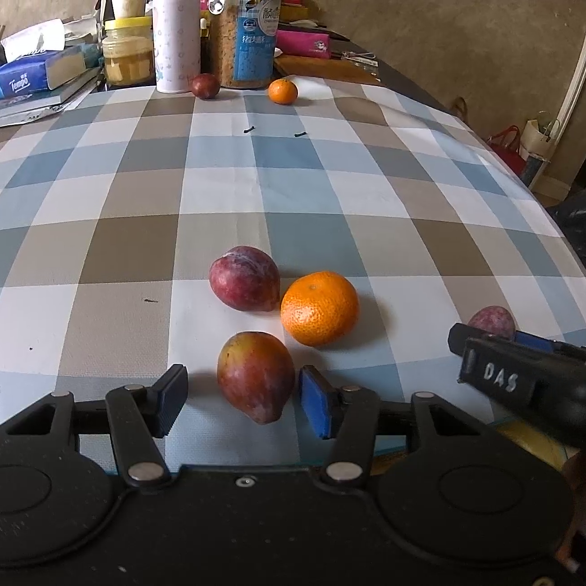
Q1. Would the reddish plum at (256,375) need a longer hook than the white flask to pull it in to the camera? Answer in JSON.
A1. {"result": "no"}

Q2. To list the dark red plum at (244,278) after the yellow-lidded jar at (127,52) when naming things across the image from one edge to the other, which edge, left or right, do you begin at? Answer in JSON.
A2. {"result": "left"}

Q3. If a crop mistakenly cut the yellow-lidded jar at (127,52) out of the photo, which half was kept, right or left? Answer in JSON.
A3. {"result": "right"}

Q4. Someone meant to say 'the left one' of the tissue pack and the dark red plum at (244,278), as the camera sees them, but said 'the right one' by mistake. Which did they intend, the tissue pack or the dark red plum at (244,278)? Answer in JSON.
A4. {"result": "the tissue pack"}

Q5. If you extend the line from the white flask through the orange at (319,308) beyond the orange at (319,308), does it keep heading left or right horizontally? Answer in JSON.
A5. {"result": "right"}

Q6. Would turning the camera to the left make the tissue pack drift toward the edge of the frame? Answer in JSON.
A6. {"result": "no"}

